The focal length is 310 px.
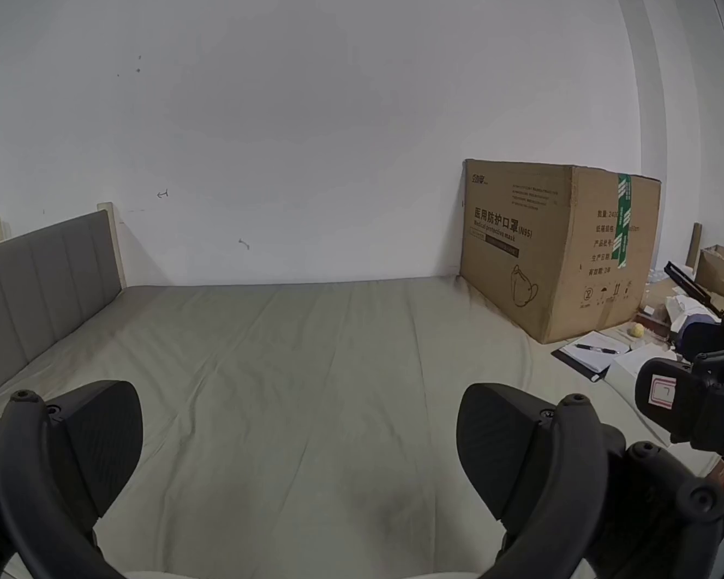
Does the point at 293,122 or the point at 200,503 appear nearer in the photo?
the point at 200,503

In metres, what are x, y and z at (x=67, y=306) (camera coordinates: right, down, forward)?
(-0.949, 0.102, 0.703)

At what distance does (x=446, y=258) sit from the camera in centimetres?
134.2

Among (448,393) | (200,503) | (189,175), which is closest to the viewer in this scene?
(200,503)

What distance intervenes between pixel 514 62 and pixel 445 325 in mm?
1183

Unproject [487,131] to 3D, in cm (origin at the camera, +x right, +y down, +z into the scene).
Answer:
(56.6, -64.3, 115.4)

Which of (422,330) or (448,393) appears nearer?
(448,393)

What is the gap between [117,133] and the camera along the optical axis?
0.869 m

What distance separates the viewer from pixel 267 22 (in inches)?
32.72

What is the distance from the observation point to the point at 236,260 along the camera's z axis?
3.866ft

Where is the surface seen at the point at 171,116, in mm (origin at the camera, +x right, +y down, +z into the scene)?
(-723, -658, 903)

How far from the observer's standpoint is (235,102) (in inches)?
37.04

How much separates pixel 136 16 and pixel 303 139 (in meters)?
0.951

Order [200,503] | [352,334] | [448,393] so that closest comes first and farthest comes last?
[200,503] < [448,393] < [352,334]

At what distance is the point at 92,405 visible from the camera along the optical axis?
57mm

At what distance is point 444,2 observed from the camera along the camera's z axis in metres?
0.901

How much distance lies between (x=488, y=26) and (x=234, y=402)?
165.4 centimetres

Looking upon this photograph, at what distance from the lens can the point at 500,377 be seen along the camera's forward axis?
2.297 ft

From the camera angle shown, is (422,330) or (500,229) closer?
(422,330)

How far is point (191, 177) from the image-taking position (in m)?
1.017

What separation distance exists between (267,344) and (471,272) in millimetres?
873

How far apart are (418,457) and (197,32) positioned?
1.494 meters

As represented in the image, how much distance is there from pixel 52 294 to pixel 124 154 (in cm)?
65.4
